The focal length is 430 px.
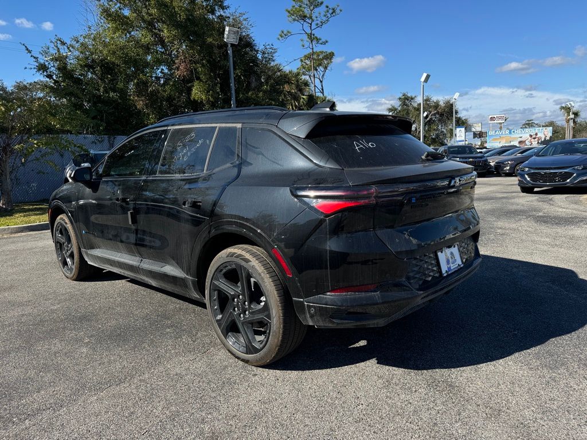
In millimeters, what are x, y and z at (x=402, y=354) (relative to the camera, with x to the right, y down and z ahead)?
(779, 959, 3057)

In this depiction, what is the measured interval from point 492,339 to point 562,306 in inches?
41.7

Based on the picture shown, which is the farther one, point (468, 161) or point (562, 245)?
point (468, 161)

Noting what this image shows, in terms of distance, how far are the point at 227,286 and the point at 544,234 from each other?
5.74 m

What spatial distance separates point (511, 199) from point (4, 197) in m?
14.1

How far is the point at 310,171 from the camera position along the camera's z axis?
8.84 feet

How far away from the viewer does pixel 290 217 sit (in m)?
2.62

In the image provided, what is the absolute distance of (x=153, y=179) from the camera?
3727mm

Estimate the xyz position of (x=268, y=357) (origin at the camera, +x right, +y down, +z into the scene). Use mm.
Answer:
(-166, 916, 2857)

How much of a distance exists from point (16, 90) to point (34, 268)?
9.52 metres

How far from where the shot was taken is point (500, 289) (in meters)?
4.29

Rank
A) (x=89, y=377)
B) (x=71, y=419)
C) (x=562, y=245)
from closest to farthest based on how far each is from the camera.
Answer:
1. (x=71, y=419)
2. (x=89, y=377)
3. (x=562, y=245)

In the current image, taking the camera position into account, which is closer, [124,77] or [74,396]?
[74,396]

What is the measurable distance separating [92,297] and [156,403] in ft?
7.90

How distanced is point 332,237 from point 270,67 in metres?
25.0

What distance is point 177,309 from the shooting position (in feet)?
13.5

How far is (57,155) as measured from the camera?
15.6 metres

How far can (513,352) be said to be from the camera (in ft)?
9.87

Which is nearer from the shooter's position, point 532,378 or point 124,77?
point 532,378

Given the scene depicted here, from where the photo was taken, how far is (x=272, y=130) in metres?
3.05

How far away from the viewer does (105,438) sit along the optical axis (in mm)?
2271

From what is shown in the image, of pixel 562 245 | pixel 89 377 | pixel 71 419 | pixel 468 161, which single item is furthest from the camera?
pixel 468 161

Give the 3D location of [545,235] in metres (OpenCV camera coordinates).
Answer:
(3.93, 0.24, 6.68)
